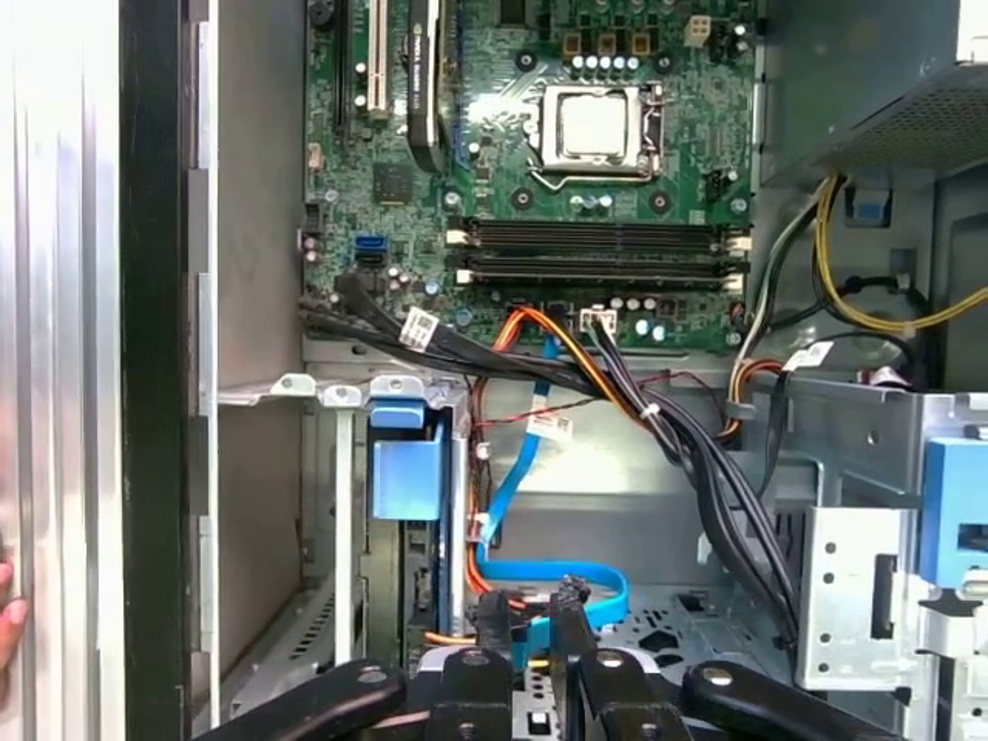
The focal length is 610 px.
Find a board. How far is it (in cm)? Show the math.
Position in the image: (368, 193)
Opposite edges: (307, 161), (749, 176)
Apparent size = sqrt((749 - 307)^2 + (176 - 161)^2) = 442 px
True size: about 24.0 cm
Depth = focal length * true size / apparent size = 610 * 24.0 / 442 = 33.1 cm
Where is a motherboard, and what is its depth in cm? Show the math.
Position in the image: (536, 153)
Opposite edges: (308, 163), (750, 176)
Apparent size = sqrt((750 - 308)^2 + (176 - 163)^2) = 442 px
True size: about 24.0 cm
Depth = focal length * true size / apparent size = 610 * 24.0 / 442 = 33.1 cm
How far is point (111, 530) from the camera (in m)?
0.368
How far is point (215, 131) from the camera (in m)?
0.186
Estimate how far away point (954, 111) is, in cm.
23.0
